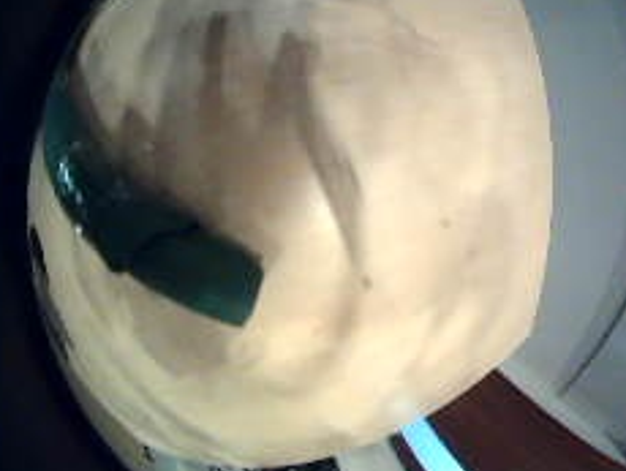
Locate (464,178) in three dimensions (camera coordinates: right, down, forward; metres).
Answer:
(0.089, -0.034, 0.096)

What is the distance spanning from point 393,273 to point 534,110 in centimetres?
18.1

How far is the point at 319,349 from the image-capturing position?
5.07 inches

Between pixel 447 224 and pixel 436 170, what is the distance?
3.6cm

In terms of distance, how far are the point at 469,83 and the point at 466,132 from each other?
0.108 ft

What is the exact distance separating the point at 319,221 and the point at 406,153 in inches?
2.23

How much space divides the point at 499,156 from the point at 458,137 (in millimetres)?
42

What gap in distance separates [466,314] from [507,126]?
0.159 m

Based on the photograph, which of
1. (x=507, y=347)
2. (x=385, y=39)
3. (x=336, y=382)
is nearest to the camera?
(x=385, y=39)

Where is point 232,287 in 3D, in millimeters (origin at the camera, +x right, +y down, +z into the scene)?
(-33, 20, 83)

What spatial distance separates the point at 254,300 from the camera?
9.0 cm

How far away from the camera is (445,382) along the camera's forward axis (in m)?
0.170

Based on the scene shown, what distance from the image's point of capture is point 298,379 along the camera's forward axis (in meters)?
0.138

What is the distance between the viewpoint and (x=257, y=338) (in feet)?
0.403

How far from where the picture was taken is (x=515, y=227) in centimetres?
11.1

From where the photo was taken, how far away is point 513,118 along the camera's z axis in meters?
0.081

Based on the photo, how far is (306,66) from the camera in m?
0.077

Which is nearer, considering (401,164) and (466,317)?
(401,164)

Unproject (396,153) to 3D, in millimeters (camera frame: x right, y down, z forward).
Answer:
(39, -41, 91)

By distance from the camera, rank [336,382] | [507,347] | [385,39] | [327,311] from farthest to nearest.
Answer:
[507,347]
[336,382]
[327,311]
[385,39]

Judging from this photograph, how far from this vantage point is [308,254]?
10.6 centimetres

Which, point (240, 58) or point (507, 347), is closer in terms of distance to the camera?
point (240, 58)

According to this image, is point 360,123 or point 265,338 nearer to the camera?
point 360,123
